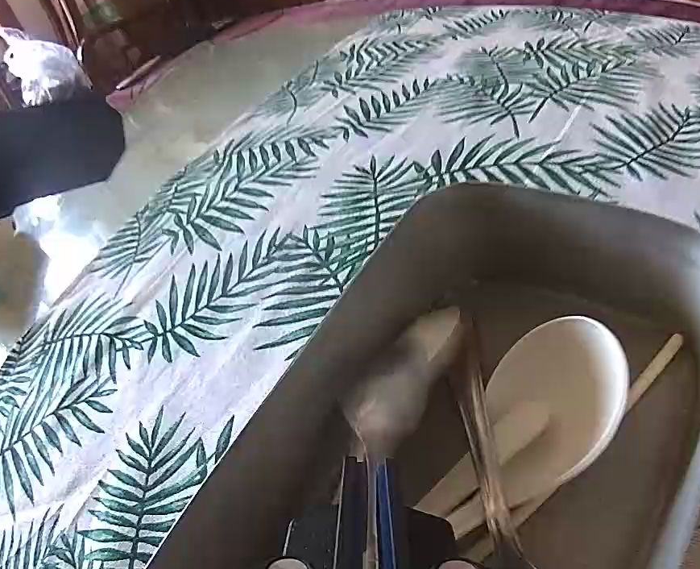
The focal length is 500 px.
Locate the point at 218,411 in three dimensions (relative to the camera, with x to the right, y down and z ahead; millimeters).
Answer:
(-60, 57, 216)

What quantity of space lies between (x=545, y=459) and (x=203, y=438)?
0.476ft

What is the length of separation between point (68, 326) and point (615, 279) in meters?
0.34

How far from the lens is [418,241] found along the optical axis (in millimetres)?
185

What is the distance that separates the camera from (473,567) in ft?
0.24

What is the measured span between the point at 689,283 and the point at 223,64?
0.68 meters

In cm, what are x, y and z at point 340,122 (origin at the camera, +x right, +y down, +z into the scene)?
(-0.8, -12.9, 38.2)

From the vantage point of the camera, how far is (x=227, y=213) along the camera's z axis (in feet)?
1.10

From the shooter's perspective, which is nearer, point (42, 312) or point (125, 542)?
point (125, 542)

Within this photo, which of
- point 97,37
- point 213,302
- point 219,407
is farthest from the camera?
point 97,37

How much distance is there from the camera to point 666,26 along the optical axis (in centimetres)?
38.3

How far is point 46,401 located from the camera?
0.27 m

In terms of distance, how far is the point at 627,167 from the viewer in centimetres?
24.7

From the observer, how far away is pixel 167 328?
0.27m

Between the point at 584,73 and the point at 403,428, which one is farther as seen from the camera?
the point at 584,73

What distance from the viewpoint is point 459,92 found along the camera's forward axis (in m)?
0.36

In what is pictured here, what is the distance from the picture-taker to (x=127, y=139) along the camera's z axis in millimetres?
573

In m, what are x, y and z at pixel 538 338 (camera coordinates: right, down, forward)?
(0.065, 0.017, 0.162)

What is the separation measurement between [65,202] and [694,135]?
0.60 meters

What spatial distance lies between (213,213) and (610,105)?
0.952ft

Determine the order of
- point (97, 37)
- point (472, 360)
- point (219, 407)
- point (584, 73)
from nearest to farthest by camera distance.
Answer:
point (472, 360)
point (219, 407)
point (584, 73)
point (97, 37)

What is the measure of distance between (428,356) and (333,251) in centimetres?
11.1

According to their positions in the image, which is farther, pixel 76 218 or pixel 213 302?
pixel 76 218
